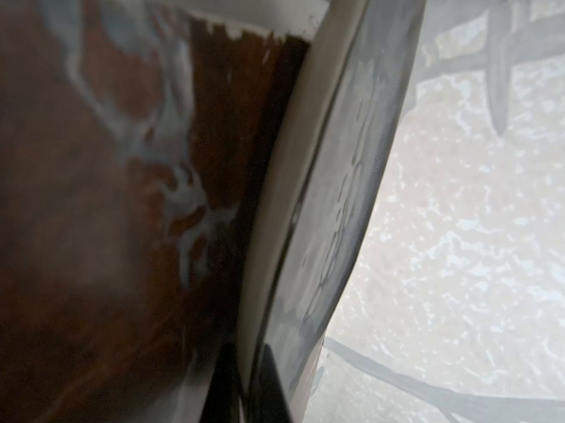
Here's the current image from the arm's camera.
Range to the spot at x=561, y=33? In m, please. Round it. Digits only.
0.23

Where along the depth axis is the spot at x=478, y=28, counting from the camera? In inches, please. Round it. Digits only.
10

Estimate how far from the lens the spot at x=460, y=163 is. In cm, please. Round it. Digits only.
28

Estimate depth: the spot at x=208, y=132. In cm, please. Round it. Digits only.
6

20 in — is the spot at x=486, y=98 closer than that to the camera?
yes

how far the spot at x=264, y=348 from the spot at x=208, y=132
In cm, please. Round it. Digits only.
6

